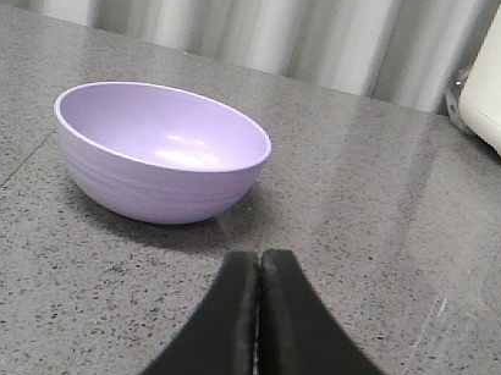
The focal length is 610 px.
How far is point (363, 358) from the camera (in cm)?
8.1
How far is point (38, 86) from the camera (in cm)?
55.0
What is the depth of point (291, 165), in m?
0.532
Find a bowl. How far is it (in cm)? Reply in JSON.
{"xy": [164, 149], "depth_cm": 43.9}
